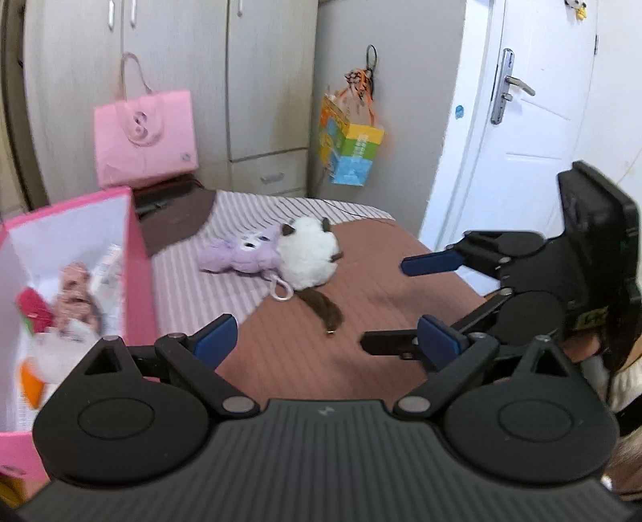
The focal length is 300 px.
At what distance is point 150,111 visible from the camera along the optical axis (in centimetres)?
70.6

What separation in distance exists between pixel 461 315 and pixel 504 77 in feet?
2.140

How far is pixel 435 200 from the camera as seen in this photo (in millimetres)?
743

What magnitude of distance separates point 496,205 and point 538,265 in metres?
0.851

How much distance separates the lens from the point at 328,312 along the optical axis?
31.7 cm

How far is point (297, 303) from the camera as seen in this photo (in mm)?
335

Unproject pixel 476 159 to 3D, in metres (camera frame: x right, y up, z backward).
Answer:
(0.417, 0.241, -0.717)

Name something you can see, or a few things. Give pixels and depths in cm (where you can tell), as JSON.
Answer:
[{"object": "purple plush toy", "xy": [241, 255], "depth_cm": 34.1}, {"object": "bed cover", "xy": [360, 288], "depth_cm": 36.2}, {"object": "white door", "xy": [534, 120], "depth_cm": 73.2}, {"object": "colourful bag", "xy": [349, 149], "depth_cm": 79.4}, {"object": "open pink box", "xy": [138, 264]}, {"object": "pink bag", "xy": [146, 136], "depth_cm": 71.6}]

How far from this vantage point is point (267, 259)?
33.4cm

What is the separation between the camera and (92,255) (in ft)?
1.009

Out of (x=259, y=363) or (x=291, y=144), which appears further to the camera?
(x=291, y=144)

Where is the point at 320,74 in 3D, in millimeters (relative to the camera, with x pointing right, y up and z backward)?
(-14, 678, -1033)

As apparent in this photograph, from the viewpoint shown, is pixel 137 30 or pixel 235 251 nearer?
pixel 235 251

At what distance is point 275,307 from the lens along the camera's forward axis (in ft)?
1.069

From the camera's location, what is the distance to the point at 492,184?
80.9cm

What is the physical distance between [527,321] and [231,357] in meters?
0.249

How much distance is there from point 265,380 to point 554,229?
158.4cm

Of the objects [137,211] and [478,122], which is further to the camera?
[137,211]
